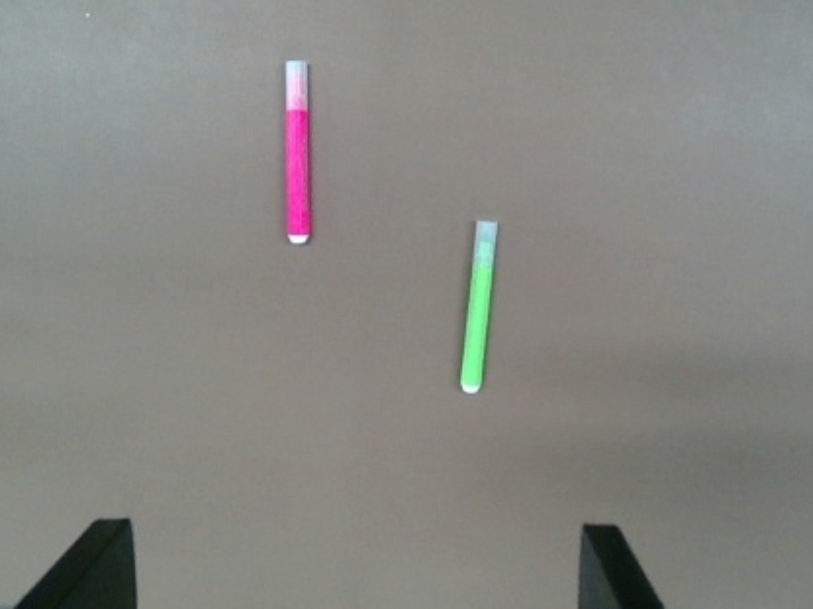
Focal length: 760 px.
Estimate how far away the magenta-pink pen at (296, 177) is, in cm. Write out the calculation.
True size ≈ 13.3 cm
Edges: (295, 61), (298, 243)
Size in the image = √((298 - 295)² + (243 - 61)²) = 182 px
Distance from the camera = focal length × true size / size in the image = 760 × 13.3 / 182 = 55.5 cm
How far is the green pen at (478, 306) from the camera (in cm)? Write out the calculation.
True size ≈ 13.3 cm
Edges: (470, 392), (487, 221)
Size in the image = √((487 - 470)² + (392 - 221)²) = 172 px
Distance from the camera = focal length × true size / size in the image = 760 × 13.3 / 172 = 58.8 cm
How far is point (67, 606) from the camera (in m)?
0.12
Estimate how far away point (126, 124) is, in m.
0.56
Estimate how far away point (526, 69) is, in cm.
56.0
